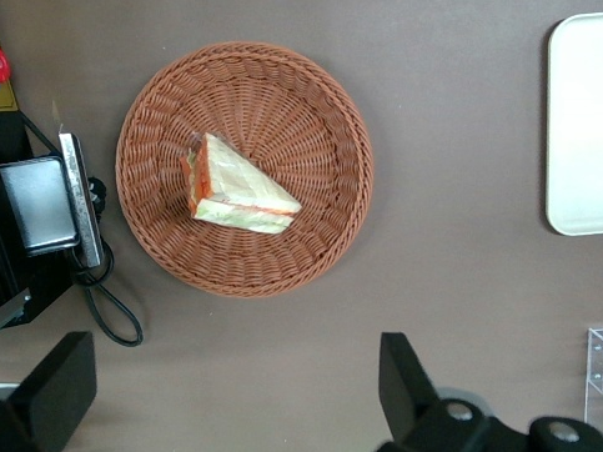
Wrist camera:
Q: For pointing straight at the basket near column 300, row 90, is the needed shift up or down in the camera frame?
A: up
Q: Find: distance between gripper tips and the sandwich. In centimeters, please.
A: 34.4 centimeters
Q: What forward distance along the approach axis separates the fingertips from the basket, in centimeters?
A: 41.6 centimeters
Q: What left-right shift would put the TCP in line with the basket, in centimeters?
A: right 4.0 centimeters
